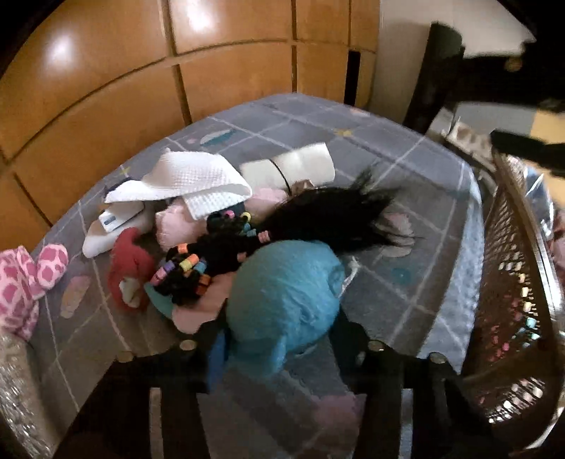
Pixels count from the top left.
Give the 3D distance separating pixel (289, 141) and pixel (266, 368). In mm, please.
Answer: Close to 310mm.
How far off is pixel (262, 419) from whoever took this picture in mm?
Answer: 107mm.
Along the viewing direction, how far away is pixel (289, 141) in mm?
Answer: The depth is 307mm.
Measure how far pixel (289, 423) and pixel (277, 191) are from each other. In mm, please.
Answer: ~177mm
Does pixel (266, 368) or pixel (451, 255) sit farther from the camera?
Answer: The more distant is pixel (451, 255).
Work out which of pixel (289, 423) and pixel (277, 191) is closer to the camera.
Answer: The closer one is pixel (289, 423).
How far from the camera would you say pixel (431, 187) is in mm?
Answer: The depth is 243mm.
